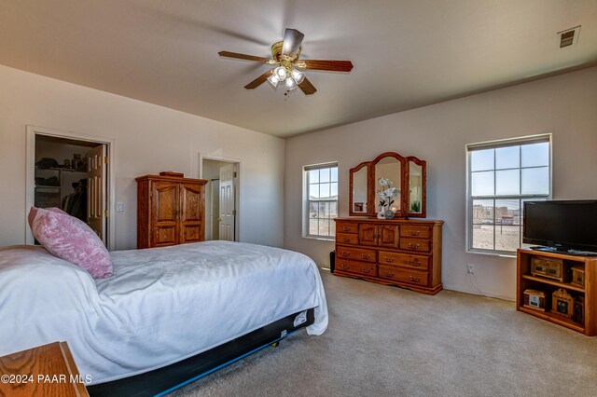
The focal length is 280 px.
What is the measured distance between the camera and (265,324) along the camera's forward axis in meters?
2.00

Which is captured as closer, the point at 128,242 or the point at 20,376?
the point at 20,376

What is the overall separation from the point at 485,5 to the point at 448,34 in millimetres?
347

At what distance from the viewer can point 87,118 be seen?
3.52m

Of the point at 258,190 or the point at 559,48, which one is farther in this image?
the point at 258,190

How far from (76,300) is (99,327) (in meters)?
0.17

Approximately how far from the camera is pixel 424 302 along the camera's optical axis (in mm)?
3354

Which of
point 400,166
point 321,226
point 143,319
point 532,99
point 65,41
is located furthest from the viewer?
point 321,226

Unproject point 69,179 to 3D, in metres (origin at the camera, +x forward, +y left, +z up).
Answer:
(5.09, 4.12, 0.34)

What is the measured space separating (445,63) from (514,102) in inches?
50.2

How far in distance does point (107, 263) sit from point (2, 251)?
0.63m

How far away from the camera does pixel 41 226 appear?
4.87 ft

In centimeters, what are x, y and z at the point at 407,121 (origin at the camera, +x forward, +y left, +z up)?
(432, -166, 118)

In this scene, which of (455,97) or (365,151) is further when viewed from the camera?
(365,151)

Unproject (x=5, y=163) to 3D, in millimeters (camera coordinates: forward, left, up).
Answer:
(2992, 3106, 370)

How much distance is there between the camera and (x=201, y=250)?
8.39 feet

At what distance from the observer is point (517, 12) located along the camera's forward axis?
212 centimetres

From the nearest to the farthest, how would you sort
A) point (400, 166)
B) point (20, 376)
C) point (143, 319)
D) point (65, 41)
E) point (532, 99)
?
point (20, 376) < point (143, 319) < point (65, 41) < point (532, 99) < point (400, 166)

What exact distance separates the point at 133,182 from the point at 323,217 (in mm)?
3224

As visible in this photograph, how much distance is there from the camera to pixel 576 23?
2246 millimetres

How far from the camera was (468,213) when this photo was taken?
3.79 m

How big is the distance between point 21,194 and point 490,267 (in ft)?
18.1

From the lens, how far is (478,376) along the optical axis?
6.23 feet
